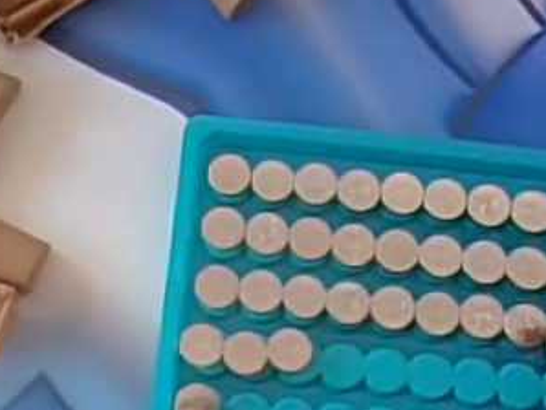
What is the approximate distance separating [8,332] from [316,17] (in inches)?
4.99

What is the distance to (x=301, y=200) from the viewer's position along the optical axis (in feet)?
0.955

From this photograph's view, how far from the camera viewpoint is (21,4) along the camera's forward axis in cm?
30.6

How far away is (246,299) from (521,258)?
0.239 ft

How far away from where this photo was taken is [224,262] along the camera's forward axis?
28.5cm

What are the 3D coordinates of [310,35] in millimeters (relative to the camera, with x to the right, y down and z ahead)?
(11, -49, 318)

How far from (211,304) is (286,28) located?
8.8 cm

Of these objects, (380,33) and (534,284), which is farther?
(380,33)

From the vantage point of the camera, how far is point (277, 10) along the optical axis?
32.0 centimetres

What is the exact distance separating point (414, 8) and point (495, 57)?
27mm

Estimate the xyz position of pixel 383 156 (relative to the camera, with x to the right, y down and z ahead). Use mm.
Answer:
(30, -13, 299)

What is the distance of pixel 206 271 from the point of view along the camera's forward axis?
0.284 m

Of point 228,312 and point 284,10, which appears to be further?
point 284,10

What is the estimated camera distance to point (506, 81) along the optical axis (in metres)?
0.317

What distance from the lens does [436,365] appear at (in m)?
0.288

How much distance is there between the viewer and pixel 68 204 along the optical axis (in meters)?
0.301

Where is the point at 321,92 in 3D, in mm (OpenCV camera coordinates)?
(14, -32, 313)

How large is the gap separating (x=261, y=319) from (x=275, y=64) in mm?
77

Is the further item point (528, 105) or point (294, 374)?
point (528, 105)

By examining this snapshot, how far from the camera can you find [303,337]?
0.280m
